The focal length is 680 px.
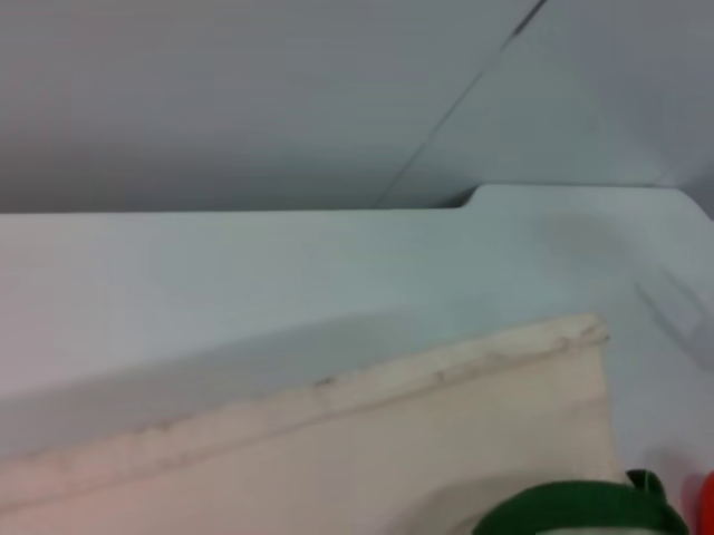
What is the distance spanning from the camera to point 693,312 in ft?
2.371

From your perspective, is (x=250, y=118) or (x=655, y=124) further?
(x=655, y=124)

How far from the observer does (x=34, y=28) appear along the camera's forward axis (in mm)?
334

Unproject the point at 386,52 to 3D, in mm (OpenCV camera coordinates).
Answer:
(23, -138, 432)

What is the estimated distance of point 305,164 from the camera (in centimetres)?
51.7

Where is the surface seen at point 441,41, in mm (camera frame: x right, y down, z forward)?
(59, -147, 438)

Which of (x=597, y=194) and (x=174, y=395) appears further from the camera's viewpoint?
(x=597, y=194)

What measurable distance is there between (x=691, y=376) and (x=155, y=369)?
50.1 cm

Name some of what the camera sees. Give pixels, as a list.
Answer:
- handle (580, 512)

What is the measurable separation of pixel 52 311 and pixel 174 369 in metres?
0.070

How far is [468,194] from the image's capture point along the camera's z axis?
0.659 m

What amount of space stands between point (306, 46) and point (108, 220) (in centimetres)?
15.8

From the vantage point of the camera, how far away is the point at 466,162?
0.601 metres

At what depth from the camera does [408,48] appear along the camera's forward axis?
434 millimetres

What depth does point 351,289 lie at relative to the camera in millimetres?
483

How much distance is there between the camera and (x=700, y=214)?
92.3 centimetres

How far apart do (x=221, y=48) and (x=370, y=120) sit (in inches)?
5.55
